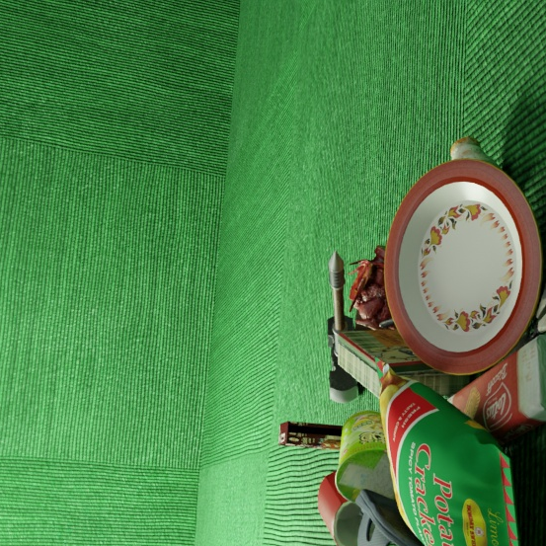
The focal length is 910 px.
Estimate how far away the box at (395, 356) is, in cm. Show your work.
Edges: (343, 332), (447, 398)
Actual span ≈ 15.1 cm
Span in pixels = √((447 - 343)² + (398 - 332)²) = 123 px
Distance = focal length × actual span / span in pixels = 910 × 15.1 / 123 = 111.7 cm
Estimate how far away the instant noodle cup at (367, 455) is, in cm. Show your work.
Edges: (369, 410), (381, 495)
Actual span ≈ 11.7 cm
Span in pixels = √((381 - 369)² + (495 - 410)²) = 86 px
Distance = focal length × actual span / span in pixels = 910 × 11.7 / 86 = 123.8 cm
